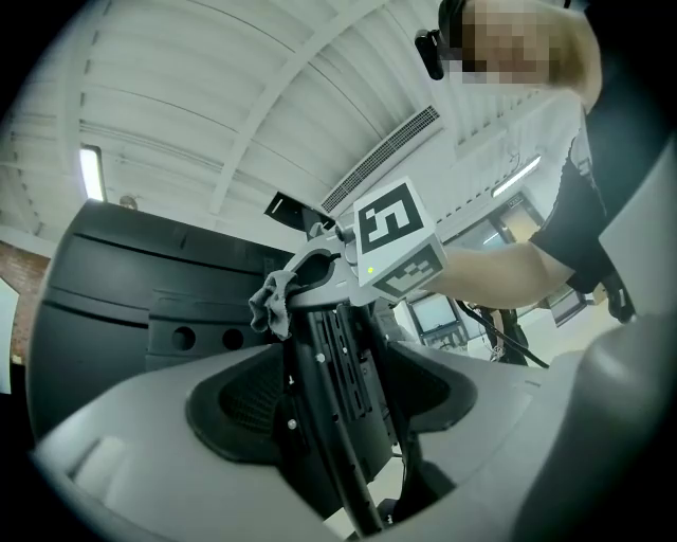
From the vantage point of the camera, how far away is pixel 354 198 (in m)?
1.56

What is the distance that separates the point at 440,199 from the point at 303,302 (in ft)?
10.06

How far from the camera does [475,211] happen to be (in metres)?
2.60

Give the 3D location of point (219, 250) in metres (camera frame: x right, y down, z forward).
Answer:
(-0.283, -0.042, 0.334)

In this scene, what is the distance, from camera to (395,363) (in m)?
0.08

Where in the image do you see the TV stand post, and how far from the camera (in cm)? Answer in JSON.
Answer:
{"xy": [340, 392], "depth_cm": 26.3}

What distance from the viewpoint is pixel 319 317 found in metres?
0.33

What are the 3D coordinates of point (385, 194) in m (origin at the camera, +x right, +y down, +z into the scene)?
(0.044, -0.067, 0.135)

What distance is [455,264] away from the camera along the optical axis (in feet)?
0.54

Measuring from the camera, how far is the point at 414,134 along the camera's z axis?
1.02 m

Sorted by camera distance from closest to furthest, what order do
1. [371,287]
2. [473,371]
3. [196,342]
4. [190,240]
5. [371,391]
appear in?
[473,371], [371,287], [196,342], [190,240], [371,391]

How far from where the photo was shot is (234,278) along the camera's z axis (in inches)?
12.56

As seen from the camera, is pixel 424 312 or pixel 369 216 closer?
pixel 369 216

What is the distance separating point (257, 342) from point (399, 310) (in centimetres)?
376.3

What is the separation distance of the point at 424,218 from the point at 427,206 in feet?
9.79

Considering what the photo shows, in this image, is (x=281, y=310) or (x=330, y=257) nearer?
(x=281, y=310)

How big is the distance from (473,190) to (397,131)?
7.825 ft

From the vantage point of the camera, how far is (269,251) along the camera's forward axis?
465 millimetres
